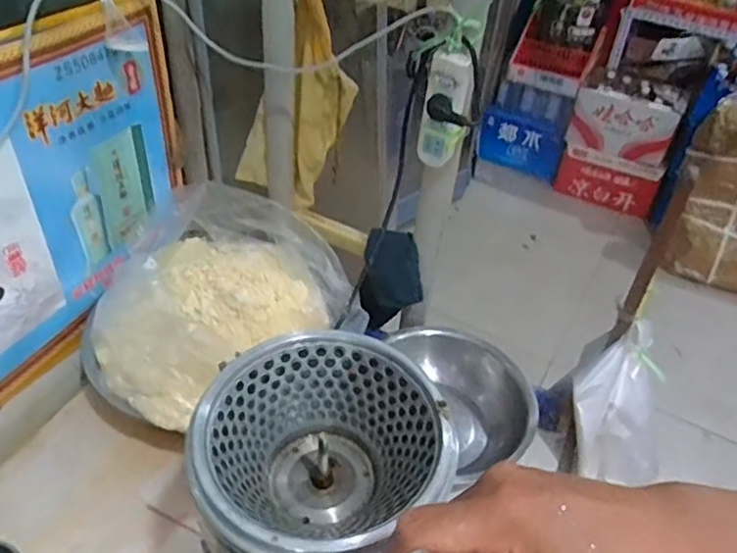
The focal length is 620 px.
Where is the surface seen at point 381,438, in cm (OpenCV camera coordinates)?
(1.3, 16.5, 63.2)

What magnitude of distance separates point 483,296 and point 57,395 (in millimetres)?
1426

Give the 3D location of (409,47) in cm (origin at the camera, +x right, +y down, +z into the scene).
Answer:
(5.9, -33.0, 89.7)

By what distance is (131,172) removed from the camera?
1.08 meters

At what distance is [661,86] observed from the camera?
230.0 centimetres

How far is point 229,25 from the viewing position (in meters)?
1.03

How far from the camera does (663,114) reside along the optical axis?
2.27m

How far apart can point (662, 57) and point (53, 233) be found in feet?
7.16

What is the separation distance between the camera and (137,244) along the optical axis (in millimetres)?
1051

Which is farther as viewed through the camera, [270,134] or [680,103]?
[680,103]

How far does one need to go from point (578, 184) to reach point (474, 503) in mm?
2515

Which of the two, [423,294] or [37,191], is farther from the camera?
[423,294]

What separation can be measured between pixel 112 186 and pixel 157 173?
11.3cm

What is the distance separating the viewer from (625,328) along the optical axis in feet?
3.09

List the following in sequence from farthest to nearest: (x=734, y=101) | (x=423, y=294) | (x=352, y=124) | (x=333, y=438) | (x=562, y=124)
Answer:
(x=562, y=124), (x=734, y=101), (x=352, y=124), (x=423, y=294), (x=333, y=438)

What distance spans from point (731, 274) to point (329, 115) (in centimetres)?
176.9

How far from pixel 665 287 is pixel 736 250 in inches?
10.25

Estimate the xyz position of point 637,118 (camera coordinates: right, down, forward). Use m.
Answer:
(1.016, -0.598, 2.349)

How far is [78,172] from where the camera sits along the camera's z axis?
3.183 ft

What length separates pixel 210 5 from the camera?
101.0 centimetres

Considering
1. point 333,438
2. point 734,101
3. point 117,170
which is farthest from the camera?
point 734,101

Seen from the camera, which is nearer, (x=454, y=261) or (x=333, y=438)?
(x=333, y=438)

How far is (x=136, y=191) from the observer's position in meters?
1.10
